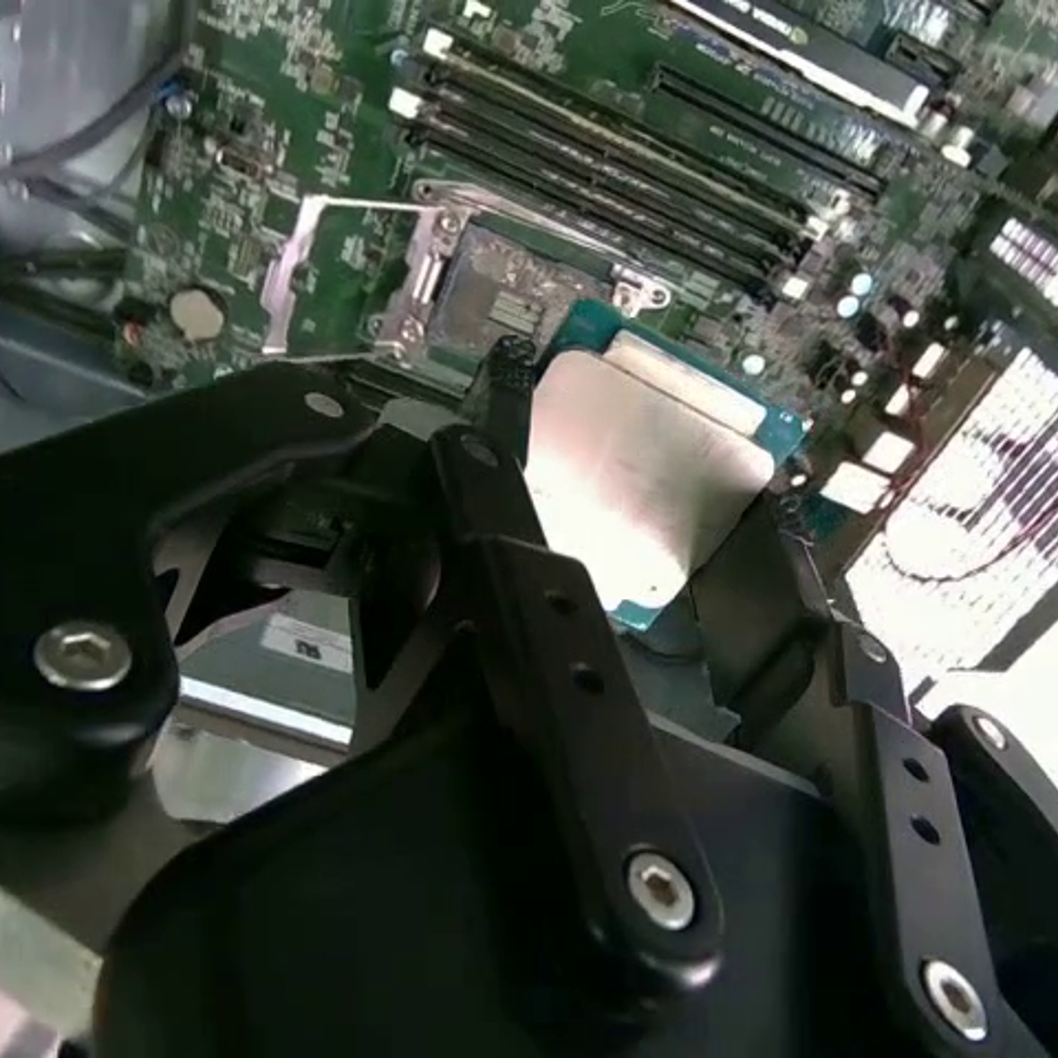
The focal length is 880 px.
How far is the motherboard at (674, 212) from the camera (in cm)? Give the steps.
Physical size ≈ 30.5 cm
Endpoints: (139, 212), (975, 212)
Size in the image = 975 - 139 = 836 px
Distance = focal length * physical size / size in the image = 880 * 30.5 / 836 = 32.1 cm
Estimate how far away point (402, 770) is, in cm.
6.9
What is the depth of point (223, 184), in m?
0.314
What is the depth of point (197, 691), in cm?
24.8
